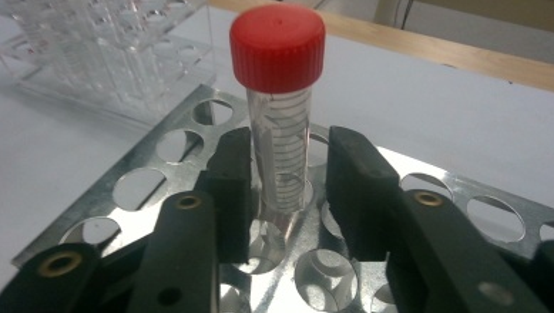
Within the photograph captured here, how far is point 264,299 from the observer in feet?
0.288

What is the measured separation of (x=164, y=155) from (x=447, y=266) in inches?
4.36

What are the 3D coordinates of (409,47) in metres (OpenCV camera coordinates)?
(0.158, -0.130, 0.374)

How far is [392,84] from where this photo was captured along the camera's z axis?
28.7cm

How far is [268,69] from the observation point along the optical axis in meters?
0.063

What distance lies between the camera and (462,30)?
5.898 feet

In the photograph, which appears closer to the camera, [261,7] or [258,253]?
[261,7]

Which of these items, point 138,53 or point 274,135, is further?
point 138,53

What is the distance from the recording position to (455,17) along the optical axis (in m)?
1.745

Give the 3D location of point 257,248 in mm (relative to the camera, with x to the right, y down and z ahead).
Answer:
(-6, 29, 97)

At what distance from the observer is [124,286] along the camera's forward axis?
0.063 metres

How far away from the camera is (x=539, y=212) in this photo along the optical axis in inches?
4.45

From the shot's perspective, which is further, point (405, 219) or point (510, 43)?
point (510, 43)

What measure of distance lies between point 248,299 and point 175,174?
0.053 m

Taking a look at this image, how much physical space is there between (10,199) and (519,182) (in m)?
0.334

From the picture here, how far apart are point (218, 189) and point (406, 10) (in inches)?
59.06

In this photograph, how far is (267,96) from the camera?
0.066 meters

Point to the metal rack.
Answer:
[143,178]
